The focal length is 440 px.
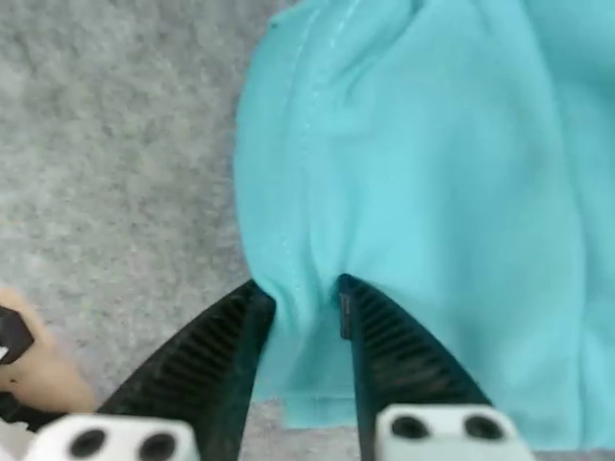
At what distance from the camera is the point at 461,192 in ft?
0.339

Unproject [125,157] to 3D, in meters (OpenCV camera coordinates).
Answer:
(-0.042, -0.016, 0.104)

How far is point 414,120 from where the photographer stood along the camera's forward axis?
3.78 inches

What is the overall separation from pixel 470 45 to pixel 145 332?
0.116 m

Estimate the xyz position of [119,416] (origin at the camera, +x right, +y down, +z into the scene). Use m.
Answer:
(-0.033, 0.034, 0.078)

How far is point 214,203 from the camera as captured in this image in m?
0.108

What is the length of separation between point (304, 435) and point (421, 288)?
71 mm

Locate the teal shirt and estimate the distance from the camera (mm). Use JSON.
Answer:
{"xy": [462, 145], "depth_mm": 98}

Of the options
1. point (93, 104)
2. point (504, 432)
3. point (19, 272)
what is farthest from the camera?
point (19, 272)

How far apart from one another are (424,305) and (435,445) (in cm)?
5.1

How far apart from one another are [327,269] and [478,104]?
53 mm

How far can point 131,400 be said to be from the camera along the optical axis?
0.271 feet

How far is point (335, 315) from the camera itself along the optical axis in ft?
0.400

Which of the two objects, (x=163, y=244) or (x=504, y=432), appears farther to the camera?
(x=163, y=244)

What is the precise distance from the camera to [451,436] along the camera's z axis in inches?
2.89

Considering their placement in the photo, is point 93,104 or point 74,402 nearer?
point 93,104

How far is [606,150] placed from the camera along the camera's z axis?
9.4cm

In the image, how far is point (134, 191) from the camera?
0.109 metres
